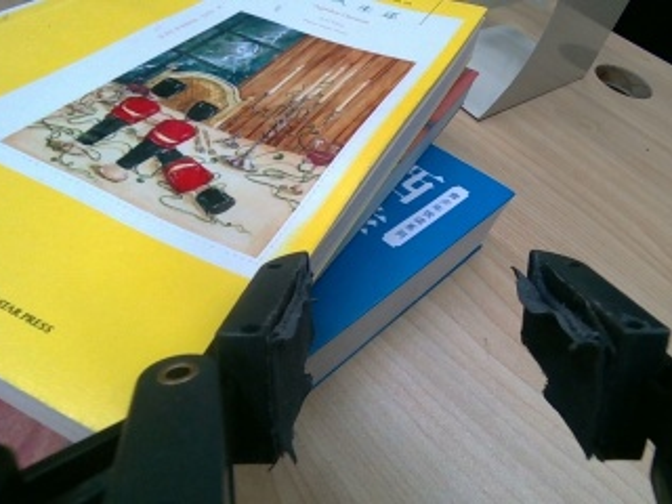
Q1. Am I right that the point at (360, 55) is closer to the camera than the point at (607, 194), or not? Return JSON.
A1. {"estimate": true}

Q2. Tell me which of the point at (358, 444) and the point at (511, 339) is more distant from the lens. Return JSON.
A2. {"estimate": "point at (511, 339)"}

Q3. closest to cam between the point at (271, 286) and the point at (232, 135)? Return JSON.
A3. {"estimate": "point at (271, 286)"}

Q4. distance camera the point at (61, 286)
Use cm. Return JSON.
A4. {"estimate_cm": 9.0}

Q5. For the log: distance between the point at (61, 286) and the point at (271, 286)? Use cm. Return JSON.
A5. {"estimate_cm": 4.1}

